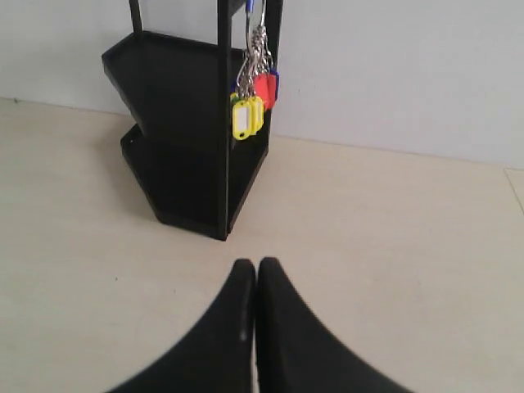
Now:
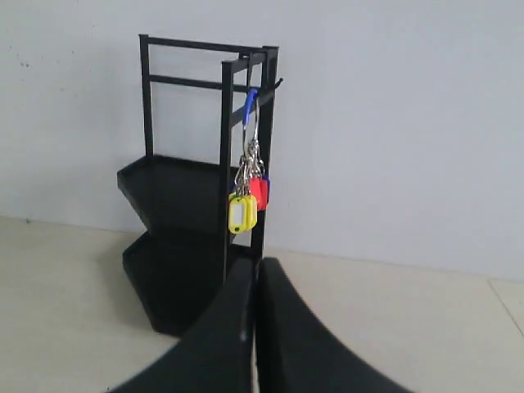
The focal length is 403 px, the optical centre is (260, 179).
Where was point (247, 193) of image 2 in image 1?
[252, 95]
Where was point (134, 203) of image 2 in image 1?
[125, 96]
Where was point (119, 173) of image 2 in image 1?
[104, 56]
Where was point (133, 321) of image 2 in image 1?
[138, 214]
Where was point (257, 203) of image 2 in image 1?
[263, 103]
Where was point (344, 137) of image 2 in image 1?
[366, 11]
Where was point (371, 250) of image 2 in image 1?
[382, 138]
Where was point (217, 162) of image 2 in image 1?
[216, 40]
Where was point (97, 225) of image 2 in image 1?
[91, 107]
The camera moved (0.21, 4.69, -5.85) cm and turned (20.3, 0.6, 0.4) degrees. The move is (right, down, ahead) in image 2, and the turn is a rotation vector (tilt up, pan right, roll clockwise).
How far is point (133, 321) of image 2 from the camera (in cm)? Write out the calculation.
In image 1: (138, 214)
Lens distortion: small
Without the rotation = (138, 214) rotated by (-20.3, -0.6, -0.4) degrees = (121, 371)
Parallax in y = 371 - 321 = 50 px
Pixels from centre = 371 - 179 = 192 px
Depth = (focal length * move down - pixels from centre * move ahead) / parallax = (403 * 4.69 - 192 * (-5.85)) / 50 = (1890.07 - (-1123.2)) / 50 = 3013.27 / 50 = 60.3 cm
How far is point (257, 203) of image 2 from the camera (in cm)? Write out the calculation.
In image 1: (263, 103)
Lens distortion: small
Without the rotation = (263, 103) rotated by (-20.3, -0.6, -0.4) degrees = (259, 247)
Parallax in y = 247 - 203 = 44 px
Pixels from centre = 247 - 179 = 68 px
Depth = (focal length * move down - pixels from centre * move ahead) / parallax = (403 * 4.69 - 68 * (-5.85)) / 44 = (1890.07 - (-397.8)) / 44 = 2287.87 / 44 = 52.0 cm
